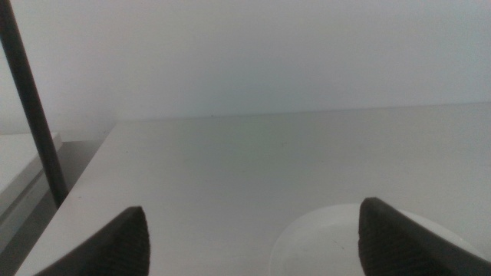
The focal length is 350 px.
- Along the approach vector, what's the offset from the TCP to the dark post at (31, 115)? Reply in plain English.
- Projected onto the approach axis, the distance from the fingertips to the dark post at (31, 115) comes to 28.2 centimetres.
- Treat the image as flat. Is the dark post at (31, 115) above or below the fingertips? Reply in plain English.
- In the image, the dark post at (31, 115) is above the fingertips.
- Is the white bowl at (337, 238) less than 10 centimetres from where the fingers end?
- nope
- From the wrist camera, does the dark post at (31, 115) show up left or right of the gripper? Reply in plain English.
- In this image, the dark post at (31, 115) sits on the gripper's left.
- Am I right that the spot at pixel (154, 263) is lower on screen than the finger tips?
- Yep.
